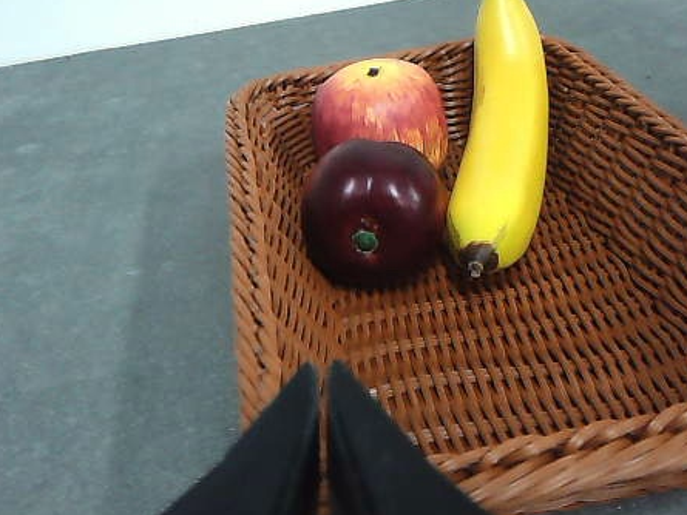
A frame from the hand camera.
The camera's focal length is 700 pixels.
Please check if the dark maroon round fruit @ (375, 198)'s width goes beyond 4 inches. No.
